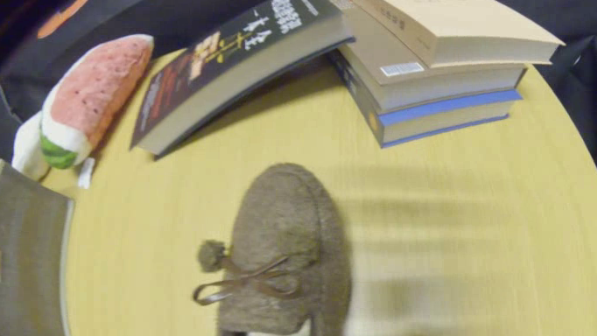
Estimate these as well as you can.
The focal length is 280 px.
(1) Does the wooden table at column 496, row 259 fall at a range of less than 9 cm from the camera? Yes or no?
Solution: No
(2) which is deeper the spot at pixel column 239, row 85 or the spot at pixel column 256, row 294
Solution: The spot at pixel column 239, row 85 is farther.
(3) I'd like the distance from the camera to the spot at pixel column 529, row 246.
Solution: Roughly 16.5 cm.
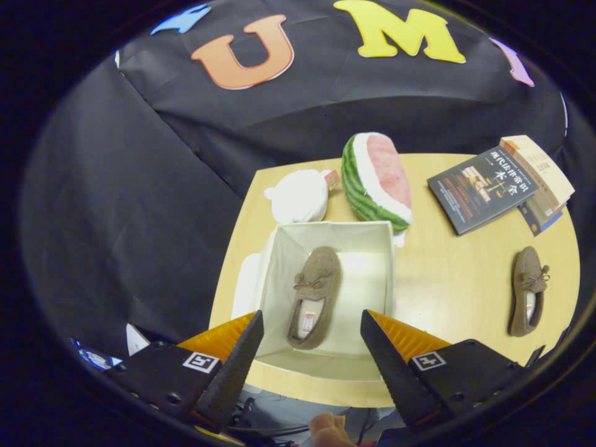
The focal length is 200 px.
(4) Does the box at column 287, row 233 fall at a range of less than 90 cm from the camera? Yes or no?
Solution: Yes
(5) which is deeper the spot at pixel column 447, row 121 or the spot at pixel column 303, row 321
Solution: The spot at pixel column 447, row 121 is farther.
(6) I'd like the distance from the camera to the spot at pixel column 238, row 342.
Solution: Roughly 9.3 cm.
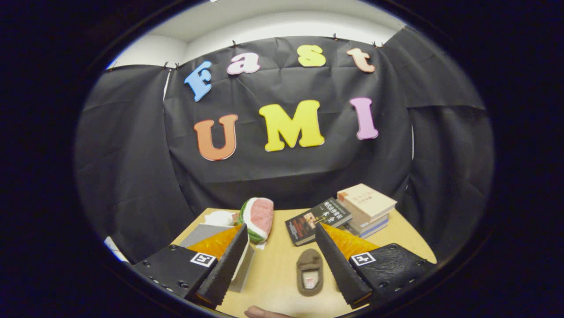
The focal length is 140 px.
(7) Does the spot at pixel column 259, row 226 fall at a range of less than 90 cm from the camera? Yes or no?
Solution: Yes
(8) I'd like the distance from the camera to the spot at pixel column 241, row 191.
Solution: Roughly 88.3 cm.
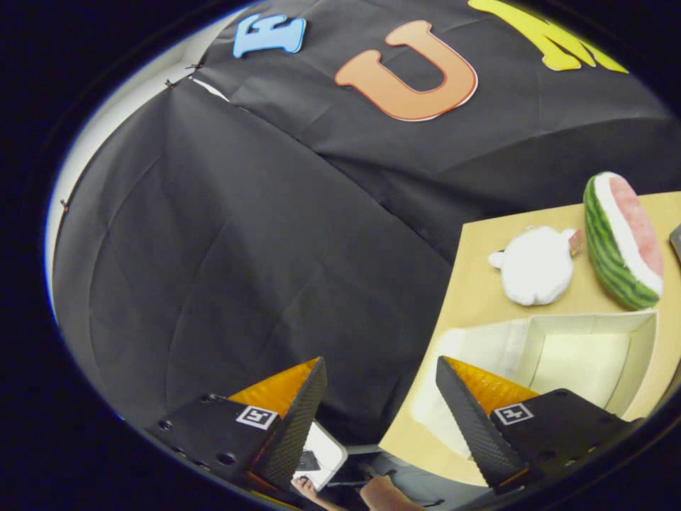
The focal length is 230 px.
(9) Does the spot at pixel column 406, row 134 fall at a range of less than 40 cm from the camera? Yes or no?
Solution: No
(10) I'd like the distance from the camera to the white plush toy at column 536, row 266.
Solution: Roughly 28.6 cm.
